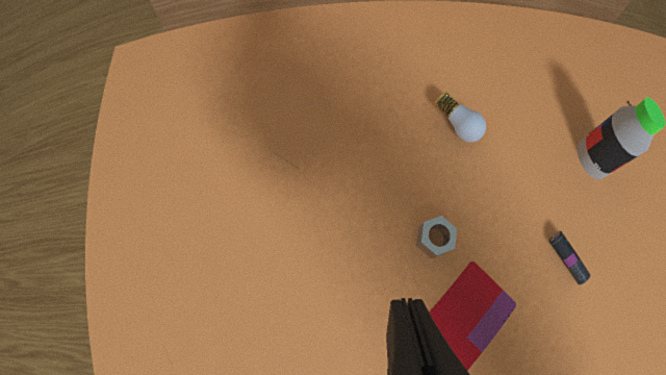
(1) From the camera, how far is the nut at (445,232) (mm)?
Solution: approximately 234 millimeters
(2) From the camera, how far is the bulb at (462,118) (mm)?
Solution: approximately 252 millimeters
(3) From the camera, how far is the bottle at (620,139) (mm)?
Solution: approximately 213 millimeters
